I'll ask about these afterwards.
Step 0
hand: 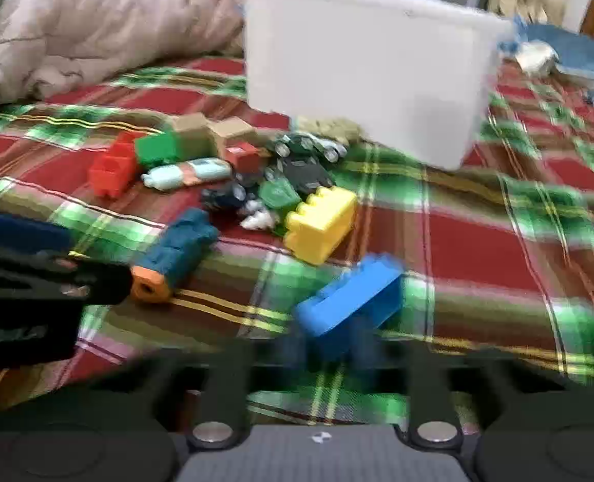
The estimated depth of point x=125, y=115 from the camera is 366 mm.
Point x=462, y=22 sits 226 mm from the camera.
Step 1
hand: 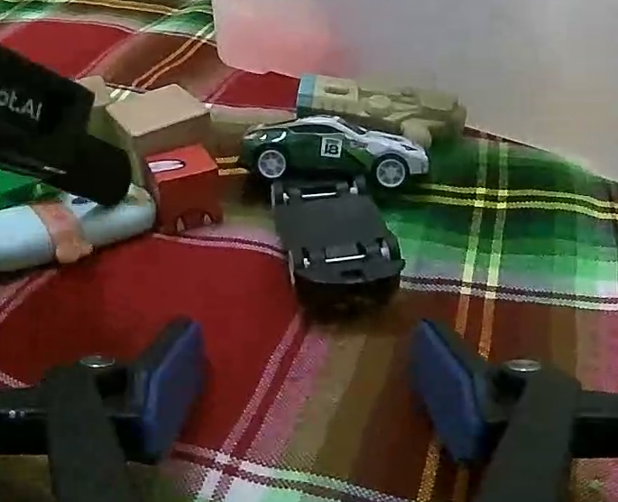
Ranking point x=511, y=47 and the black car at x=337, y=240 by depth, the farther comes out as point x=511, y=47.
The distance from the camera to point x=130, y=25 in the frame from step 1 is 369 mm.
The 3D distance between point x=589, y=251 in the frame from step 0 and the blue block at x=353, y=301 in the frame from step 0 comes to 222 mm.
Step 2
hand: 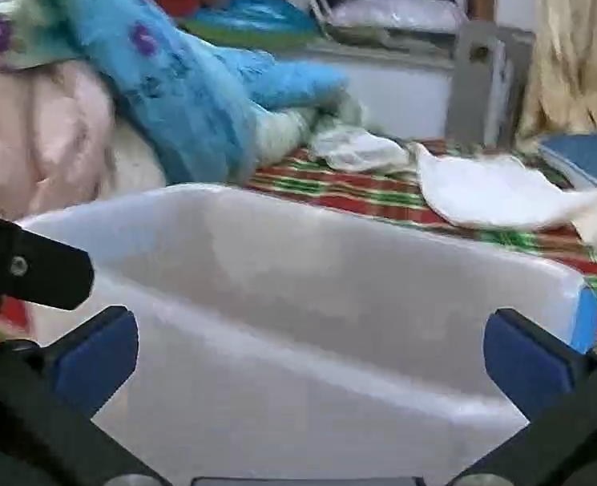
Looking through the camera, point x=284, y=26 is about 1987 mm away.
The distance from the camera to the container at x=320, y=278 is 378 mm.
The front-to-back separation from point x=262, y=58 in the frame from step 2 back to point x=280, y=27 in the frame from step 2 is 736 mm.
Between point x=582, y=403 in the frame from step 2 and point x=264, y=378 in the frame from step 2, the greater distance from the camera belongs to point x=264, y=378 in the frame from step 2.
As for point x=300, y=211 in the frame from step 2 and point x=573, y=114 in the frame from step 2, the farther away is point x=573, y=114 in the frame from step 2.
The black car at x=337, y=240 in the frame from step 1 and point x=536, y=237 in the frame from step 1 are 65 mm apart.
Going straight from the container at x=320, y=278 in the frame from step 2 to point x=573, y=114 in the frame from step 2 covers 1527 mm.
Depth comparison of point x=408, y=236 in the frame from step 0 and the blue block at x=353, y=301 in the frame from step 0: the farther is point x=408, y=236 in the frame from step 0.
